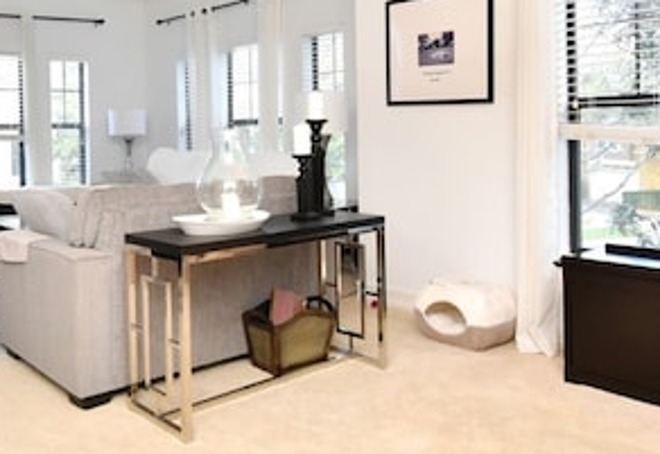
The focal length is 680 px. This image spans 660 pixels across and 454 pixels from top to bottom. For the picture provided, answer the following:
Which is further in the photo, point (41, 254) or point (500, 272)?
point (500, 272)

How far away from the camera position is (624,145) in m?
3.70

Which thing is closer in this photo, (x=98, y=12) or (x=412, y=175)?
(x=412, y=175)

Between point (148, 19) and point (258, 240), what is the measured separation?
536 cm

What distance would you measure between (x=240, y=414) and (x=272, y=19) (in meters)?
3.84

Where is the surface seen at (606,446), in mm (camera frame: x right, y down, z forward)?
(920, 747, 2719)

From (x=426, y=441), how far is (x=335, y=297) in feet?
4.32

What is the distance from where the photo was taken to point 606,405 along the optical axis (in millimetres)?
3099

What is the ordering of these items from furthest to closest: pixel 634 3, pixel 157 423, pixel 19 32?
1. pixel 19 32
2. pixel 634 3
3. pixel 157 423

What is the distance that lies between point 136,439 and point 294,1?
4134 mm

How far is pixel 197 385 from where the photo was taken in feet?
9.98

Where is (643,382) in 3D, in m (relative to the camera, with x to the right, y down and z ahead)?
(1.20, 0.60, 3.13)

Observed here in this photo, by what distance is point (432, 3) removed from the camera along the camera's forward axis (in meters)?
4.10

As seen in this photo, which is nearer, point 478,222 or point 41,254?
point 41,254

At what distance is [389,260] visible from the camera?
4.60 metres

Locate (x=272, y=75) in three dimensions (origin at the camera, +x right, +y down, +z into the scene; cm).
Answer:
(-51, -129, 575)

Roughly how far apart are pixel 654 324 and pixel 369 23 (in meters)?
2.40

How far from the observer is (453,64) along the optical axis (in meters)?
4.06

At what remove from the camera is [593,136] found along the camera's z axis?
363cm

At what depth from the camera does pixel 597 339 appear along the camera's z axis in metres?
3.23

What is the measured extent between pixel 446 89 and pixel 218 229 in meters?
1.97

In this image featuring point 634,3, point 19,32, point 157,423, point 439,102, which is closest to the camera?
point 157,423

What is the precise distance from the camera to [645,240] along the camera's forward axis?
3738mm
